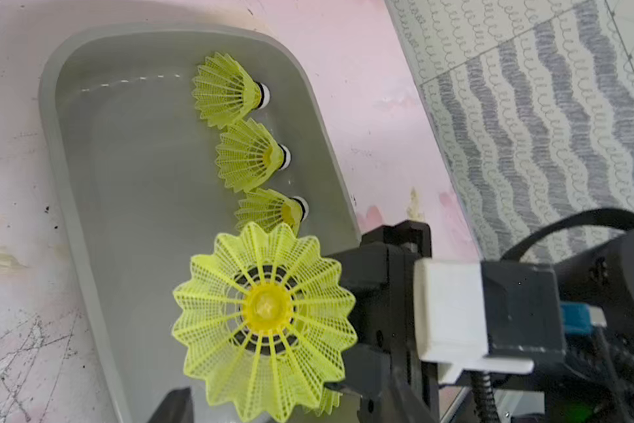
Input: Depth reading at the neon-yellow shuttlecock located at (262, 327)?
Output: 16 centimetres
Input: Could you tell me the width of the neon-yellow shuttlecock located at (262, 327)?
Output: 7 centimetres
